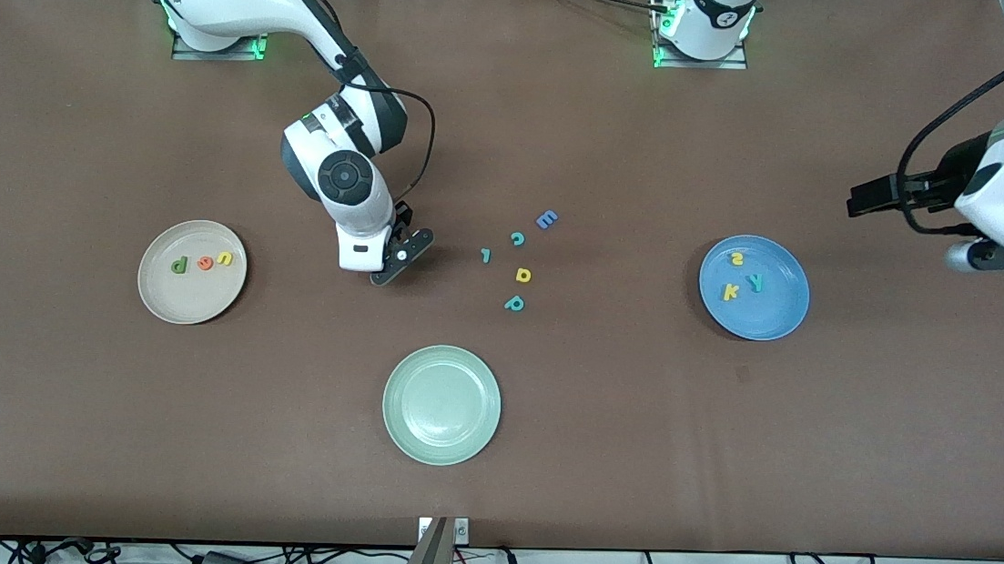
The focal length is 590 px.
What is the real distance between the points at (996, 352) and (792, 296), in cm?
35.7
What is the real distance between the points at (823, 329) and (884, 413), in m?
0.166
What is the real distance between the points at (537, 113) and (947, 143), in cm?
82.7
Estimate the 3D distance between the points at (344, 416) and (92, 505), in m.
0.428
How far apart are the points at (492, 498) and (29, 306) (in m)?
0.904
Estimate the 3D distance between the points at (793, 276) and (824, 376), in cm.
18.2
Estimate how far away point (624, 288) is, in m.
1.100
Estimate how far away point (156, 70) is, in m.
1.255
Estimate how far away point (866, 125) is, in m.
1.210
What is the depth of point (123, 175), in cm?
117.6
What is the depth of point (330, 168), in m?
0.739
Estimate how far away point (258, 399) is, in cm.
103.3
